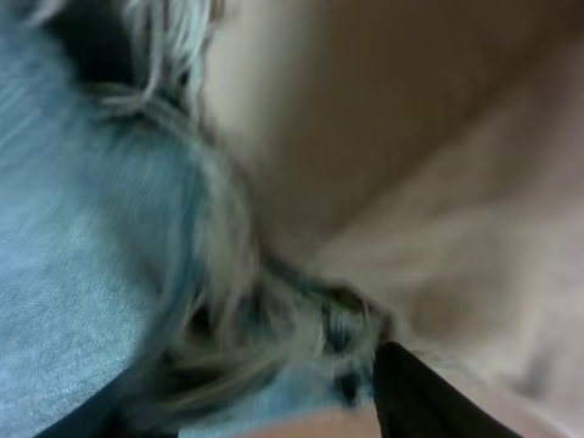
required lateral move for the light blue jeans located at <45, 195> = left
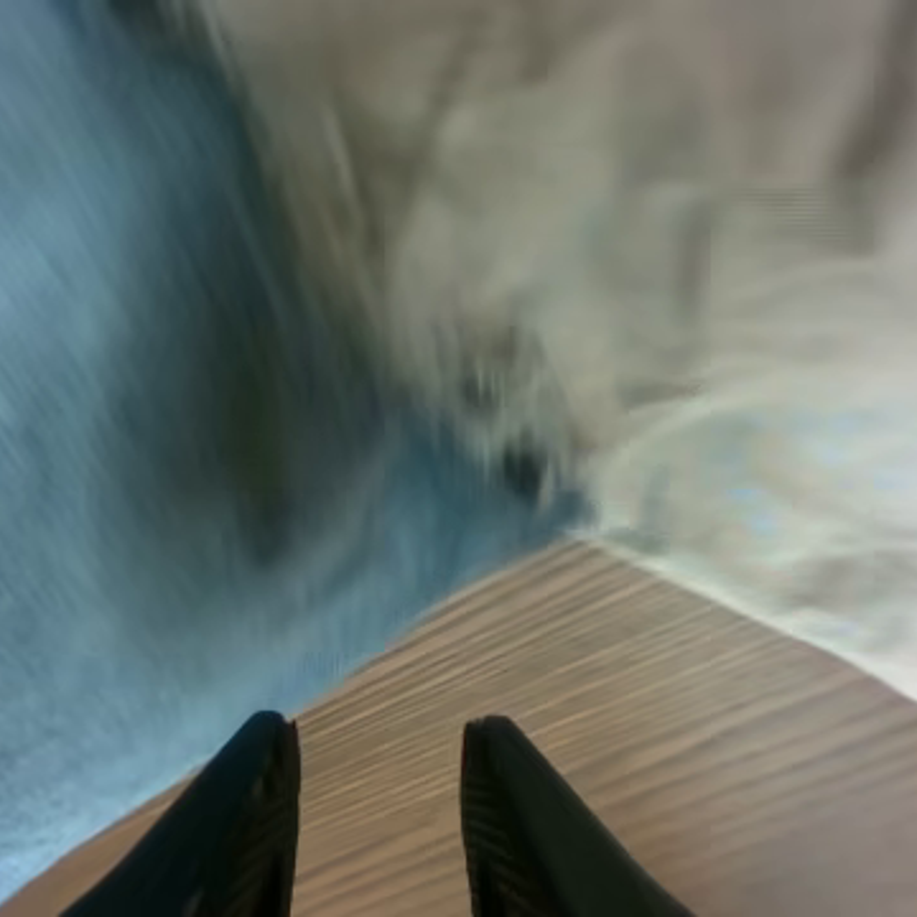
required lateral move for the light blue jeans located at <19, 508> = left
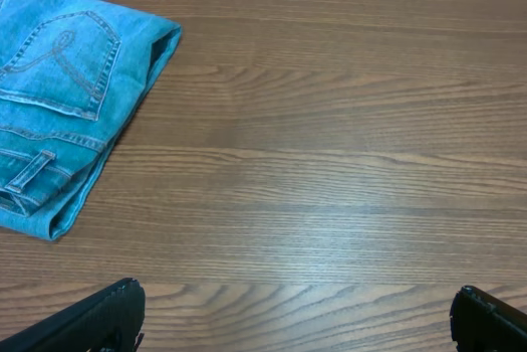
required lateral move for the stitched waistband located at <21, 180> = left
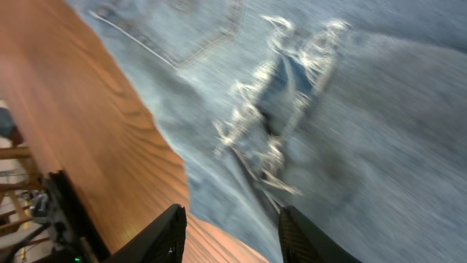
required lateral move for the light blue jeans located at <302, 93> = right
